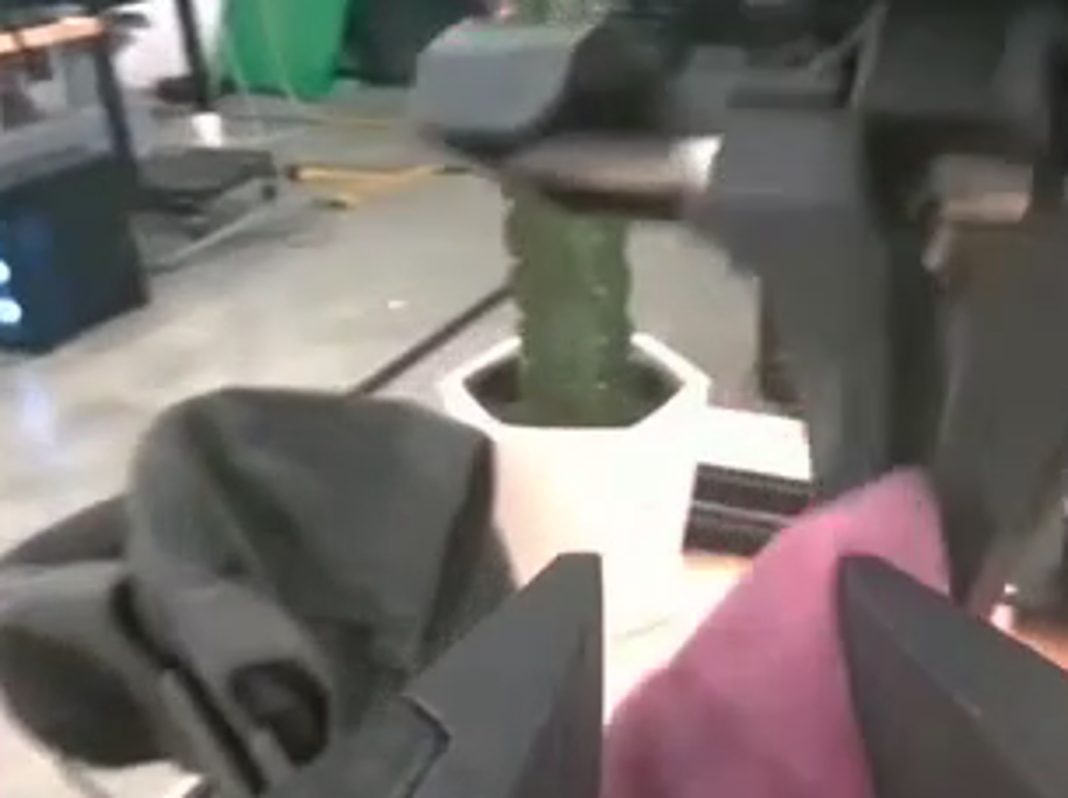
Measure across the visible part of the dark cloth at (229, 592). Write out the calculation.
Physical size: about 19.1 cm
Edges: (47, 743), (442, 418)
Size in pixels = sqrt((442 - 47)^2 + (743 - 418)^2) = 512 px
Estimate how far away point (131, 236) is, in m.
3.478
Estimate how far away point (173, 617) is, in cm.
36.7
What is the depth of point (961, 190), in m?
0.154
